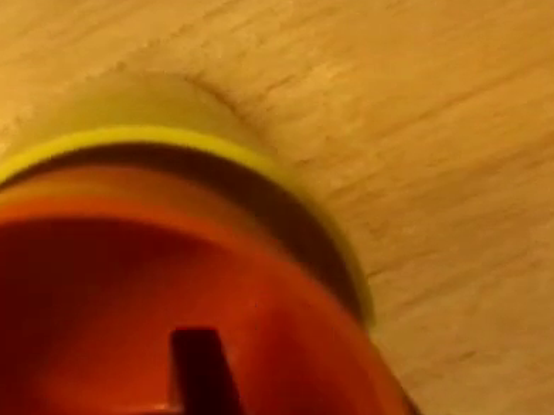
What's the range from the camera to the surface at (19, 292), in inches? 8 inches
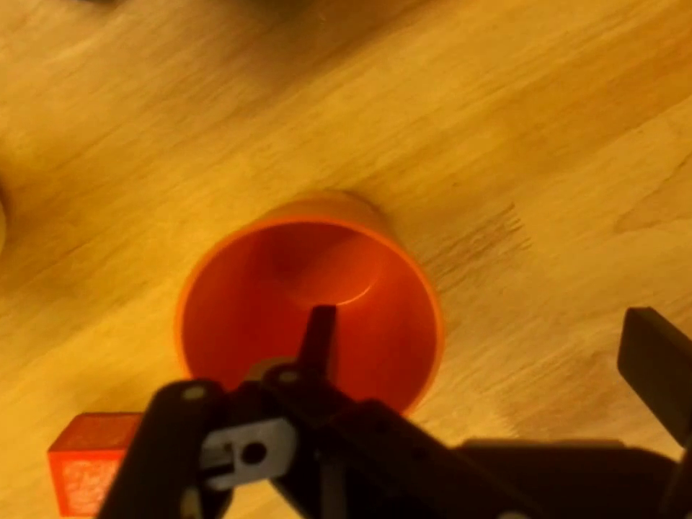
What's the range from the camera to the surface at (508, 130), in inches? 8 inches
